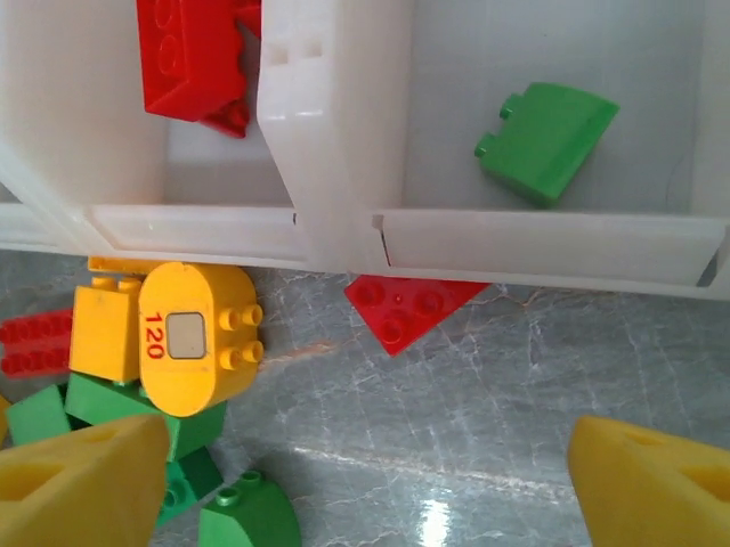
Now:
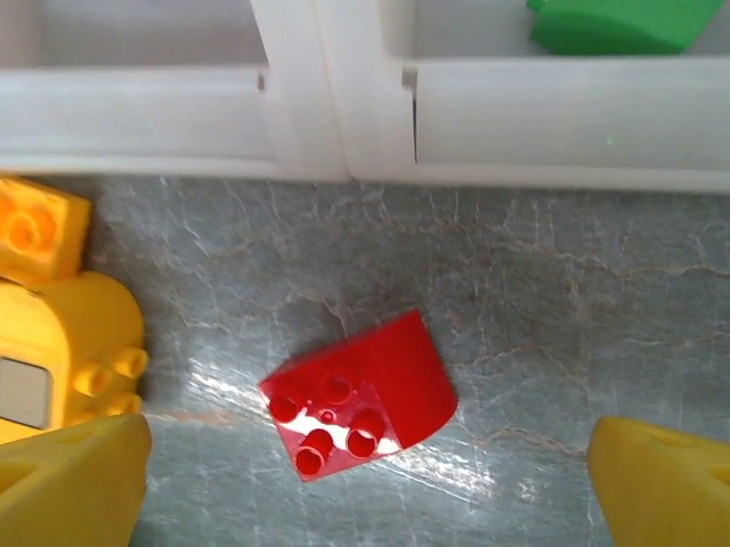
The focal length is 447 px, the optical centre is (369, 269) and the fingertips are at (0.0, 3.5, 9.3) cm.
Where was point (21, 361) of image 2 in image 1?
[183, 312]
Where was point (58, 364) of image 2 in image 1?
[207, 306]
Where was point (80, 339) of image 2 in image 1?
[218, 289]
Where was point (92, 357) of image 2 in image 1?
[228, 303]
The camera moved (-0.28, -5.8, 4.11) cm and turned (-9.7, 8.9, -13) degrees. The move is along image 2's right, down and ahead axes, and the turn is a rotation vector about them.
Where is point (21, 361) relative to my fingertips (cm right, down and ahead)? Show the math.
Match in image 1: (183, 312)
Lens distortion: small
With the camera's turn undone = (183, 312) rotated by (9.7, -8.9, 13) degrees = (97, 182)
Disparity in y = 182 - 361 = -179 px
Pixels from centre = 182 - 269 = -87 px
Depth = (focal length * move down - pixels from centre * move ahead) / disparity = (447 * (-5.8) - (-87) * 4.11) / (-179) = (-2592.6 - (-357.57)) / (-179) = -2235.03 / (-179) = 12.5 cm
Right of the camera ~ -9.9 cm
Down from the camera ~ 2.6 cm
Offset = (right, down, depth) - fingertips = (-9.9, 2.6, 12.5) - (0.0, 3.5, 9.3) = (-9.9, -0.9, 3.2) cm
Between the fingers? no
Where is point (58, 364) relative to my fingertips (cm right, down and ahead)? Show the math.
Match in image 1: (207, 306)
Lens distortion: small
With the camera's turn undone = (207, 306) rotated by (9.7, -8.9, 13) degrees = (126, 182)
Disparity in y = 182 - 364 = -182 px
Pixels from centre = 182 - 269 = -87 px
Depth = (focal length * move down - pixels from centre * move ahead) / disparity = (447 * (-5.8) - (-87) * 4.11) / (-182) = (-2592.6 - (-357.57)) / (-182) = -2235.03 / (-182) = 12.3 cm
Right of the camera = (x - centre x) * depth / focal length = (58 - 369) * 12.3 / 447 = -8.6 cm
Down from the camera = (y - centre y) * depth / focal length = (364 - 269) * 12.3 / 447 = 2.6 cm
Offset = (right, down, depth) - fingertips = (-8.6, 2.6, 12.3) - (0.0, 3.5, 9.3) = (-8.6, -0.9, 3.0) cm
Between the fingers? no
